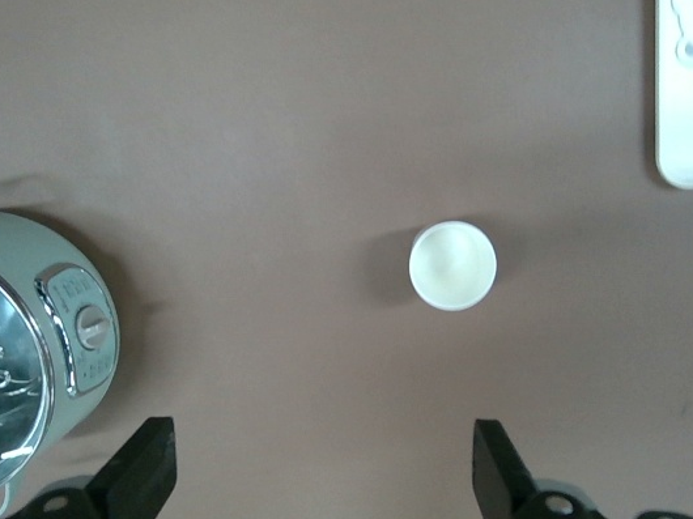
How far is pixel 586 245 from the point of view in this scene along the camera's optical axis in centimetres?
52.0

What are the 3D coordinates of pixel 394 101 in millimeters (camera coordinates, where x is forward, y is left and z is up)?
(499, -47, 157)

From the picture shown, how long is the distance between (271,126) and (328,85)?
0.07 metres

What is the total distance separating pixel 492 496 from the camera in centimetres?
12.9

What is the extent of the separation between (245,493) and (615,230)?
503 millimetres

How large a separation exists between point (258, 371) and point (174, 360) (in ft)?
0.31

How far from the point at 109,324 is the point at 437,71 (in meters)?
0.41

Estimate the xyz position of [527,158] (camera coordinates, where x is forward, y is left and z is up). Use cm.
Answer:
(50.5, -18.2, 10.1)

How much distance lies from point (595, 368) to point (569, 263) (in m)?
0.12

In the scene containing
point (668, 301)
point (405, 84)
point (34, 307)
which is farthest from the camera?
point (668, 301)

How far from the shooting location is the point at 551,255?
52.3 cm

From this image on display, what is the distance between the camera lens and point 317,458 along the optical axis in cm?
57.8

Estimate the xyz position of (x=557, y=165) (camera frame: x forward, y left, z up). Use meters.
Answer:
(0.505, -0.213, 0.095)

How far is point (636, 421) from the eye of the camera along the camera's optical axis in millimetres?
556

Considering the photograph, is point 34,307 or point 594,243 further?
point 594,243

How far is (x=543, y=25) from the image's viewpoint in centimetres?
48.0

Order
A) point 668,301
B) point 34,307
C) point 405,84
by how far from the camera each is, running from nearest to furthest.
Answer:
point 34,307 < point 405,84 < point 668,301

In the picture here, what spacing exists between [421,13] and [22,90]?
1.327ft

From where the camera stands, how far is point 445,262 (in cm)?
51.9

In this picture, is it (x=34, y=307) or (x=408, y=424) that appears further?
(x=408, y=424)

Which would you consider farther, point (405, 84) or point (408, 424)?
point (408, 424)

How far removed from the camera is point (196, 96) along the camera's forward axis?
50.5 centimetres

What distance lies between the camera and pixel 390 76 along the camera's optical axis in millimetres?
494
